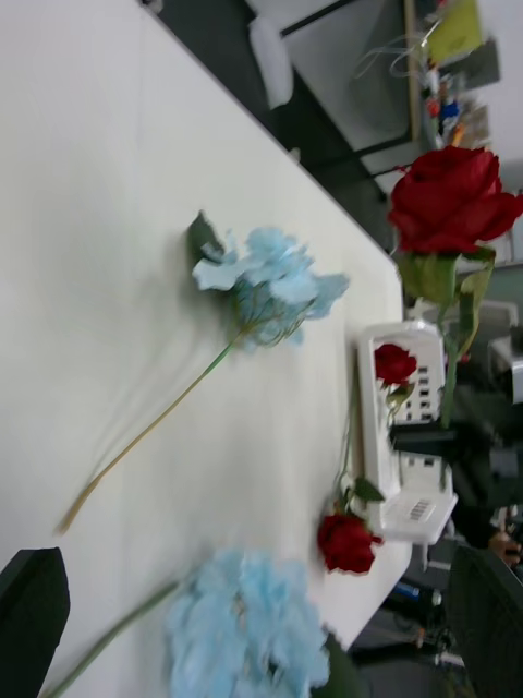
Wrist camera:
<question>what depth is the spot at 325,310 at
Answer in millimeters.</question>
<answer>427 millimeters</answer>
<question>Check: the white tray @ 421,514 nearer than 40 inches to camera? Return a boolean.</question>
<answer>True</answer>
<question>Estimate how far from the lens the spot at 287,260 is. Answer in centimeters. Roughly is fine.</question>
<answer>36 centimeters</answer>
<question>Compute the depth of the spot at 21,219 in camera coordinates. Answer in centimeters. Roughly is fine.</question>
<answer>27 centimeters</answer>
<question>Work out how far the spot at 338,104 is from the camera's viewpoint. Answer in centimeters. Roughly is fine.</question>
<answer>261 centimeters</answer>
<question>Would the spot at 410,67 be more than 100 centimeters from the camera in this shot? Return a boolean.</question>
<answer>True</answer>
